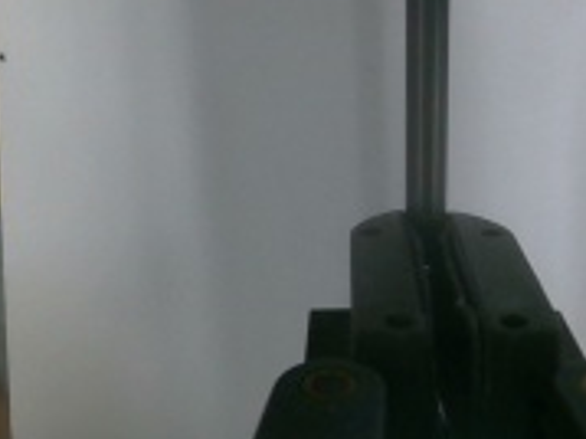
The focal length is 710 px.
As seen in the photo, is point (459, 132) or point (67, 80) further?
point (67, 80)

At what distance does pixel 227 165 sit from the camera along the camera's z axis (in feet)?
0.553

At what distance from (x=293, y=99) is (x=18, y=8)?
7.1cm

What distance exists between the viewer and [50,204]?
181mm

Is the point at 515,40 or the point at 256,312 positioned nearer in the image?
the point at 515,40

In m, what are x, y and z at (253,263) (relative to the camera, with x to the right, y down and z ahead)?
(-0.009, 0.010, 0.170)

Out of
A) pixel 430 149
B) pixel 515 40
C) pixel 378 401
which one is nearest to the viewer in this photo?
pixel 378 401

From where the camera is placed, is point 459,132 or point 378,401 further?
point 459,132

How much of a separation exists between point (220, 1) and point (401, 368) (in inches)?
4.43

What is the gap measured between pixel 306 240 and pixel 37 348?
76 mm

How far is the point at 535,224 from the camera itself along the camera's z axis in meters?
0.152

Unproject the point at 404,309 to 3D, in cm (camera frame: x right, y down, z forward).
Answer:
(1.3, 1.1, 8.2)

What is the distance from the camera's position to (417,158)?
0.108 metres

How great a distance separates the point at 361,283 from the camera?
90mm

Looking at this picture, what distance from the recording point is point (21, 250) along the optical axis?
7.26 inches

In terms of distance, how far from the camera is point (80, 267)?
18.1cm

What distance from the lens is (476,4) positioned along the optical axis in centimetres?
15.0

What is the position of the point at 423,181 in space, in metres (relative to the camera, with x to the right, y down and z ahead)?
(0.021, -0.006, 0.109)

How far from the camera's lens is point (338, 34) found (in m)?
0.158

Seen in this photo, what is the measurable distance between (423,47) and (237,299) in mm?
90

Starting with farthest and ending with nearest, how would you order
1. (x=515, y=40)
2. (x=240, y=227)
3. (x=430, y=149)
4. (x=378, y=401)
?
(x=240, y=227), (x=515, y=40), (x=430, y=149), (x=378, y=401)

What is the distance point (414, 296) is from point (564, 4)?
0.092 m

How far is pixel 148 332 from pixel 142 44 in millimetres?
69
